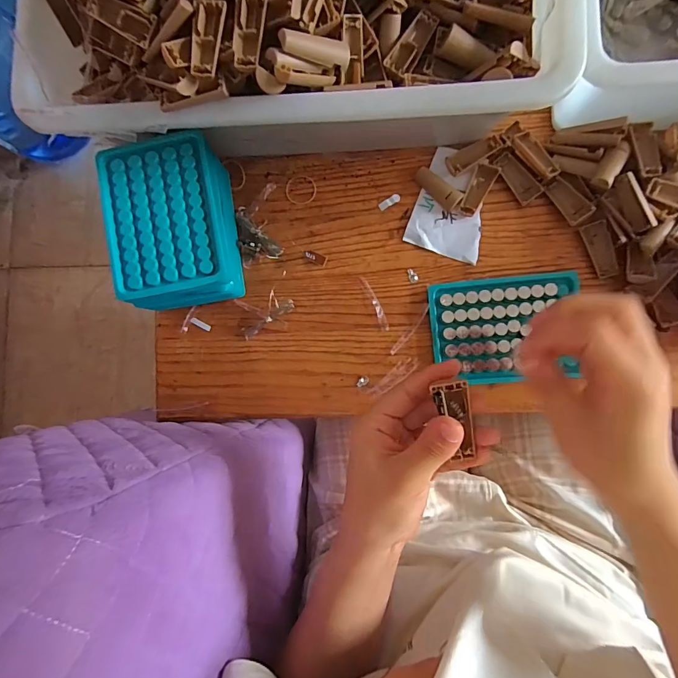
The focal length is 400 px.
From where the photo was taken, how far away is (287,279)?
0.395 m

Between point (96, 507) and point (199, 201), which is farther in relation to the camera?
point (199, 201)

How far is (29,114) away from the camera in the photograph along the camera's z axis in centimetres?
28.6

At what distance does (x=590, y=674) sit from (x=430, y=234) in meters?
0.349

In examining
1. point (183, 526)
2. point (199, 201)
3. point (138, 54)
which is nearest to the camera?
point (183, 526)

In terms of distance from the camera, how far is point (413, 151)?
1.281 ft

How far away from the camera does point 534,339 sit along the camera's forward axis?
222 millimetres

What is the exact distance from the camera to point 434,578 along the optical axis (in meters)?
0.341

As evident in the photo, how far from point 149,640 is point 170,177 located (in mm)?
318

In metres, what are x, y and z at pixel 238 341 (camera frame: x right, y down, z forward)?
(-0.101, 0.002, 0.398)

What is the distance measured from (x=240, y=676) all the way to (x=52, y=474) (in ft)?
0.602

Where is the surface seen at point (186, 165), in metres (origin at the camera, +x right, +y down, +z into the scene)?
(-0.128, -0.145, 0.329)

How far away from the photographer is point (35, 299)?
0.938 meters

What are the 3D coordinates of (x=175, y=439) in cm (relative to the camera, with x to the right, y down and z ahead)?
(-13.4, 8.1, 32.5)

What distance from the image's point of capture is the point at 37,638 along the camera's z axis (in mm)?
170

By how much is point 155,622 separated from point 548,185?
43.8cm

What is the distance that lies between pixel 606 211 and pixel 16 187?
1.189 m

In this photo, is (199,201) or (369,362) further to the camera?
(369,362)

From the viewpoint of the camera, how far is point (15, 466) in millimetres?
240

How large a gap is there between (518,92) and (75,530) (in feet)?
1.180

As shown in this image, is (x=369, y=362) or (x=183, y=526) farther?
(x=369, y=362)

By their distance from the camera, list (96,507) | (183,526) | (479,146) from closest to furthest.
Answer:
1. (96,507)
2. (183,526)
3. (479,146)

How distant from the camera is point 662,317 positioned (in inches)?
13.84
